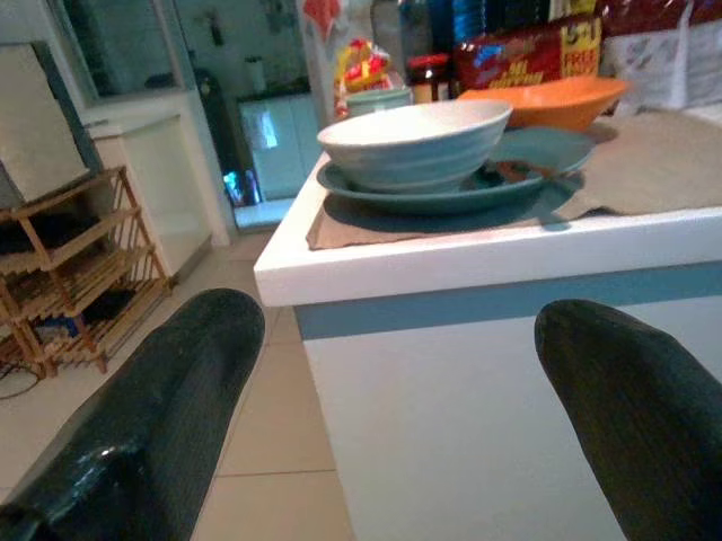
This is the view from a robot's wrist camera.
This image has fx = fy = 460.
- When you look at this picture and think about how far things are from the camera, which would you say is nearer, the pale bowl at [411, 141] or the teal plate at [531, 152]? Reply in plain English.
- It's the pale bowl.
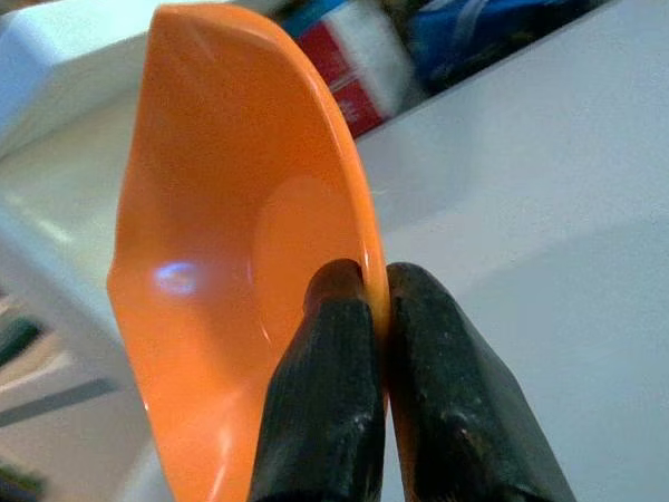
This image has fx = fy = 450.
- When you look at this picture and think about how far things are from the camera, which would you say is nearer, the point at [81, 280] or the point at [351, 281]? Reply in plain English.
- It's the point at [351, 281].
